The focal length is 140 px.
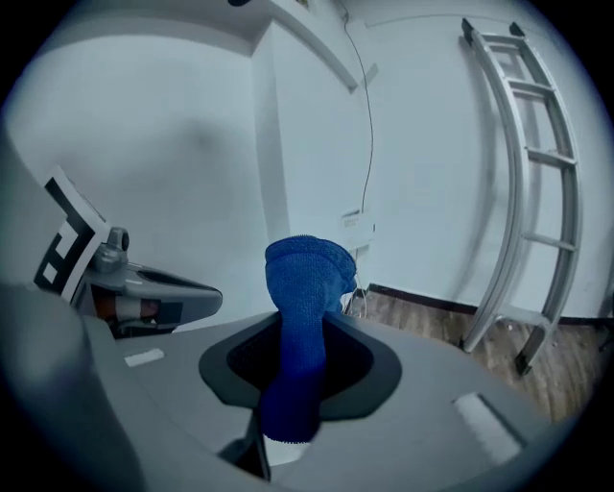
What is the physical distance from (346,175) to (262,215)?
1.418ft

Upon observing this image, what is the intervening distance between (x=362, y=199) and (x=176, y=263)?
0.830 m

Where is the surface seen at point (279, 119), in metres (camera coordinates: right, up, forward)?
(-0.074, 0.318, 0.309)

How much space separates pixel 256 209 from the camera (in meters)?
0.432

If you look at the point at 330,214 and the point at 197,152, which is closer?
the point at 197,152

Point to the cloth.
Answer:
(305,279)

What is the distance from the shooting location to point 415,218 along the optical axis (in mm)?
780

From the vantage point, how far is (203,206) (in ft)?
1.024

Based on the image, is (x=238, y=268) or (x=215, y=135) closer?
(x=215, y=135)

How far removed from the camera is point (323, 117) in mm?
436

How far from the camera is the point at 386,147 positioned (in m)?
0.747

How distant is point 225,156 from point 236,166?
0.135ft

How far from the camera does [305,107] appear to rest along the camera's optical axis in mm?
360

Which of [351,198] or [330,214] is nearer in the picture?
[330,214]

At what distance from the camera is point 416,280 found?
0.865 m

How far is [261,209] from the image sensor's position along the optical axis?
0.444 metres

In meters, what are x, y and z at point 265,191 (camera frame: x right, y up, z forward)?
(-0.131, 0.154, 0.422)

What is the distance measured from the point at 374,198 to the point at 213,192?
0.821 meters
